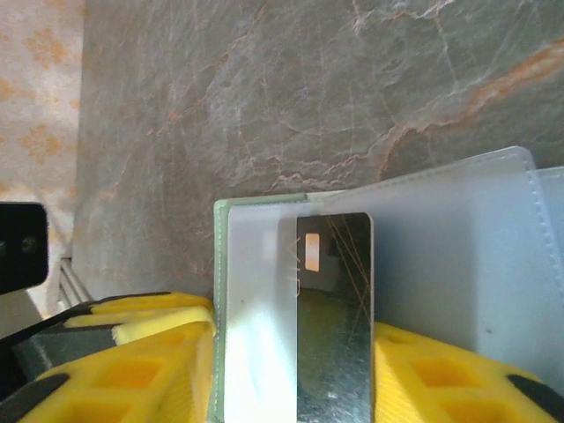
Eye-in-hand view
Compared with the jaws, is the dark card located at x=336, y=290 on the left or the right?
Right!
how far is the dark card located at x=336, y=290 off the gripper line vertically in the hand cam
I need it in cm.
Around 1.2 cm up, I think.
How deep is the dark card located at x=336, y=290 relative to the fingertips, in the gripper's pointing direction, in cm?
Roughly 0.5 cm.
